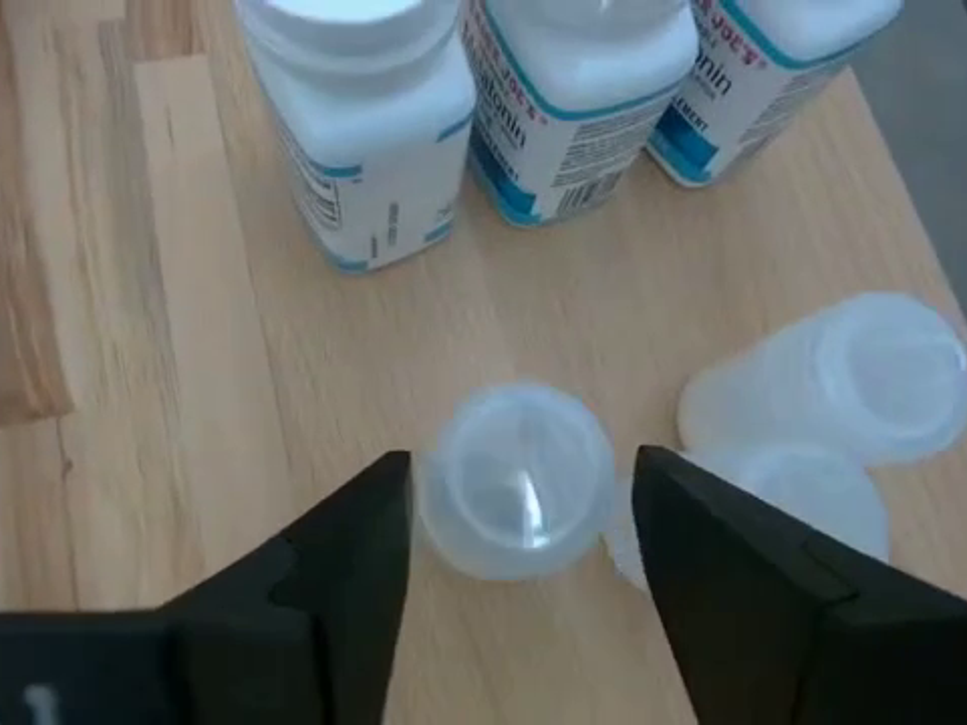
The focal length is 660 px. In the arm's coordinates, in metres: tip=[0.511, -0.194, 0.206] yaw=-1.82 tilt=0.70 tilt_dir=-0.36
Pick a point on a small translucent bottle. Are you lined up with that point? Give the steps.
Small translucent bottle: pixel (853, 383)
Where the gripper would land if lowered vertically: (438, 552)
Error right in the image ≈ 0.062 m
Error up in the image ≈ 0.018 m
Image right, in the arm's axes = (cos(yaw), sin(yaw)) = (cos(-1.82), sin(-1.82)) = (-0.247, -0.969)
Image up, in the arm's axes = (-sin(yaw), cos(yaw)) = (0.969, -0.247)
Move = error right × image right + error up × image up = 0.062 × (-0.247, -0.969) + 0.018 × (0.969, -0.247) = (0.002, -0.065) m
Goal = tip + move = (0.511, -0.194) + (0.002, -0.065) = (0.513, -0.259) m
Distance to move = √(0.002² + (-0.065)²) = 0.065 m
Lined up (within 0.02 m)? 0.065 ≥ 0.02, so no
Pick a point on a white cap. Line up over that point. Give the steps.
White cap: pixel (343, 37)
Where the gripper would land if lowered vertically: (438, 552)
Error right in the image ≈ -0.031 m
Error up in the image ≈ 0.064 m
Image right, in the arm's axes = (cos(yaw), sin(yaw)) = (cos(-1.82), sin(-1.82)) = (-0.247, -0.969)
Image up, in the arm's axes = (-sin(yaw), cos(yaw)) = (0.969, -0.247)
Move = error right × image right + error up × image up = -0.031 × (-0.247, -0.969) + 0.064 × (0.969, -0.247) = (0.070, 0.014) m
Goal = tip + move = (0.511, -0.194) + (0.070, 0.014) = (0.581, -0.180) m
Distance to move = √(0.070² + 0.014²) = 0.071 m
Lined up before moving (within 0.02 m)? 0.071 ≥ 0.02, so no
